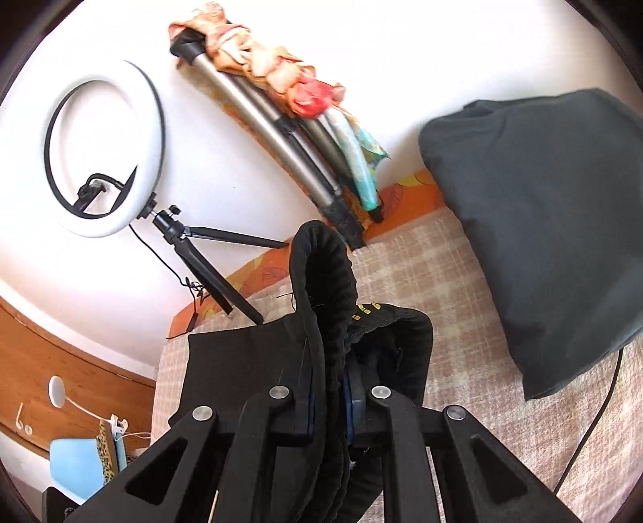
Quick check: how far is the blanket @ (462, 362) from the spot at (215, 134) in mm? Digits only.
349
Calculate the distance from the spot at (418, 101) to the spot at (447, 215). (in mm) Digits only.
135
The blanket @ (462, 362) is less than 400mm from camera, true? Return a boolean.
True
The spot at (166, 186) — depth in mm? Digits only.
295
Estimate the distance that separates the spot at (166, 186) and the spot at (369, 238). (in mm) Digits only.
303
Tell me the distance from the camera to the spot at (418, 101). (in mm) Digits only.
210
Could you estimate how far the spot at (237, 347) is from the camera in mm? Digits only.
331
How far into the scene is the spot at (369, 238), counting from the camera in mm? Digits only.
294
